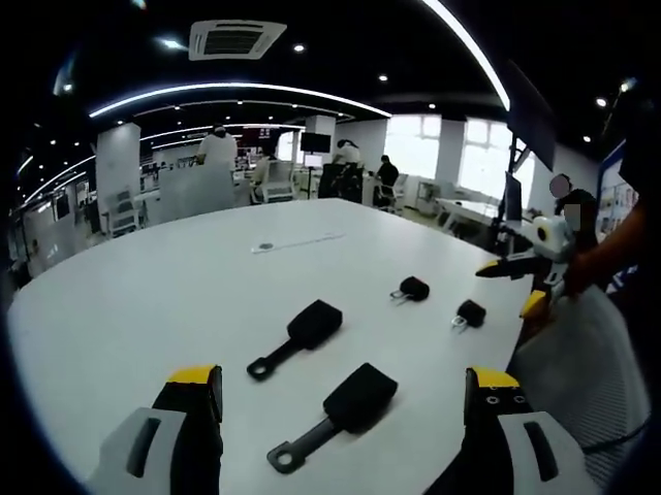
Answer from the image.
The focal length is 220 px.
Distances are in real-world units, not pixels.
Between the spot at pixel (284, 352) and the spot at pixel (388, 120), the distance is 653.8 cm.
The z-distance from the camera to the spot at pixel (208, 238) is 61.0 cm.
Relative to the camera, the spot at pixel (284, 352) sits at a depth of 26.6 cm.
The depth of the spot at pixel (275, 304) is 36.4 cm.
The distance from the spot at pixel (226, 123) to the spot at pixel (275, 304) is 709.9 cm.
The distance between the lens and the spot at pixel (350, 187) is 300.0 cm.
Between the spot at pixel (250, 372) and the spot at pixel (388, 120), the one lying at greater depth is the spot at pixel (388, 120).
